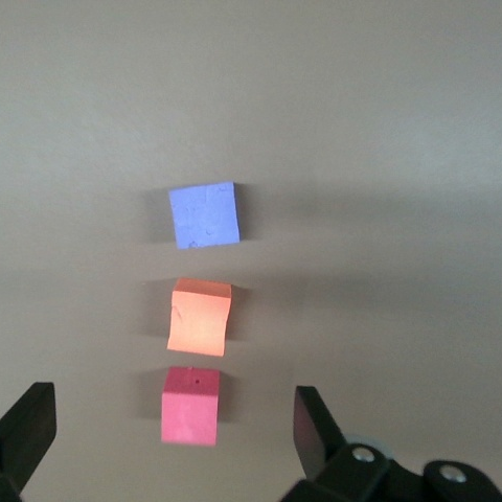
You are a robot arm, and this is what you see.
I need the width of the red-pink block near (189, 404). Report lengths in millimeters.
60 millimeters

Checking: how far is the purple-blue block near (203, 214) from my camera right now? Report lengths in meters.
0.389 meters

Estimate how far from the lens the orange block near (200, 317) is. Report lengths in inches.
16.2 inches

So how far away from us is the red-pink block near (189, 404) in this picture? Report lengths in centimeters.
43.1 centimeters

